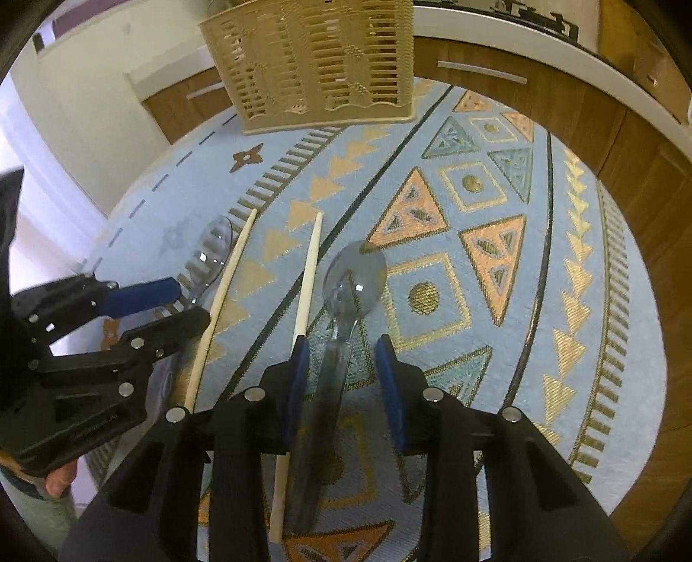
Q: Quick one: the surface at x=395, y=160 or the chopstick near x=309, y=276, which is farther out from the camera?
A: That would be the surface at x=395, y=160.
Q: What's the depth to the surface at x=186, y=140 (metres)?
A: I'd estimate 0.28 m.
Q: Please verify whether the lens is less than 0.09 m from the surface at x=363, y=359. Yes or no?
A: no
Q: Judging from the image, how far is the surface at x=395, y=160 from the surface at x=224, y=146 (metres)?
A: Straight line: 0.19 m.
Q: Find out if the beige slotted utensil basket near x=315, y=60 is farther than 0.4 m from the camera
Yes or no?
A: no
